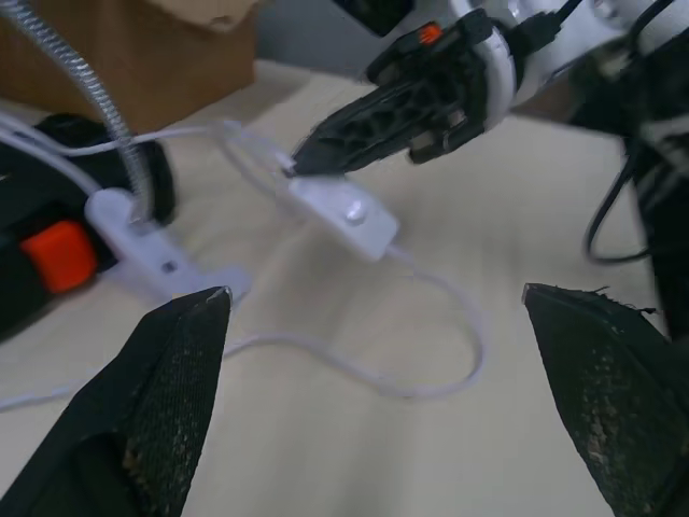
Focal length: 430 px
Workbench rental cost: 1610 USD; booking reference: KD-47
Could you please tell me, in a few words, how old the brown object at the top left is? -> Can't tell from the photo.
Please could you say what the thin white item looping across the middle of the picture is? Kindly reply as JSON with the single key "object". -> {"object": "cable"}
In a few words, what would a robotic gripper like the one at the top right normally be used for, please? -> Grasping and holding objects.
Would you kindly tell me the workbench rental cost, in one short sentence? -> The workbench rental cost is 1610 USD.
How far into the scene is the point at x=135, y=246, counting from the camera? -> 27.0cm
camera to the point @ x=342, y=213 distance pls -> 19.5cm
